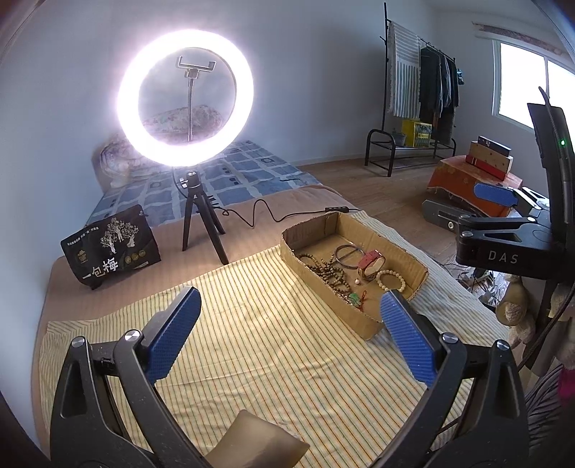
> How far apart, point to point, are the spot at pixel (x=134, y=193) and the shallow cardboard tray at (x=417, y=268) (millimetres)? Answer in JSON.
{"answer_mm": 1104}
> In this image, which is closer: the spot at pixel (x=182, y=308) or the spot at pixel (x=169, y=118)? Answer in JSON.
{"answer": "spot at pixel (x=182, y=308)"}
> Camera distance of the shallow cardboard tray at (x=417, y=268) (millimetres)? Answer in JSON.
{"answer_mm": 367}
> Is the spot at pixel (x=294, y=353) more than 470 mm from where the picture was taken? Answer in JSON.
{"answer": false}
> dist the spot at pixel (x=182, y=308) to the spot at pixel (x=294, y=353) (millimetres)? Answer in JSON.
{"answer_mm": 263}
